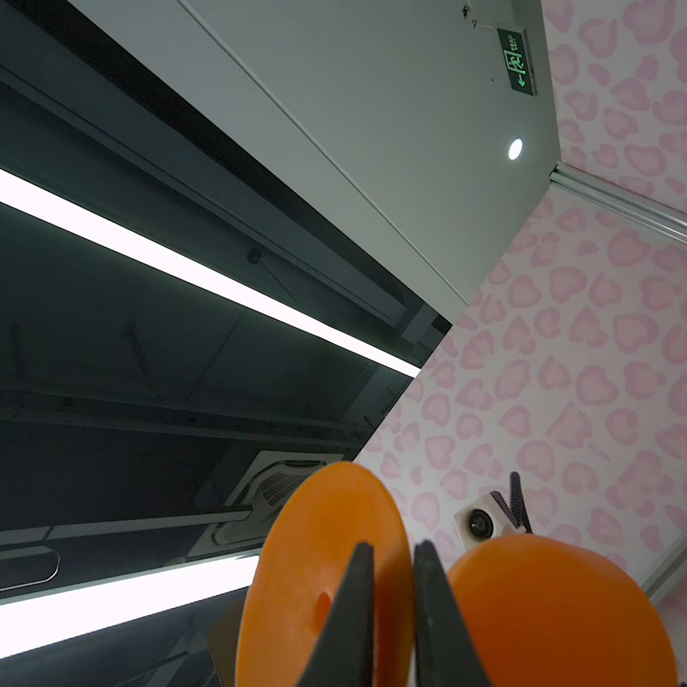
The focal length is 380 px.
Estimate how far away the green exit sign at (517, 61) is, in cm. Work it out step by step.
Actual size: about 28.0 cm
Edges: (511, 31), (525, 93)
Size in the image = sqrt((525 - 511)^2 + (93 - 31)^2) = 64 px
Depth = focal length * actual size / size in the image = 380 * 28.0 / 64 = 166.2 cm
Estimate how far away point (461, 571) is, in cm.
15.3
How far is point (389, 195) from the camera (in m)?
2.01
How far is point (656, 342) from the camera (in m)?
0.68
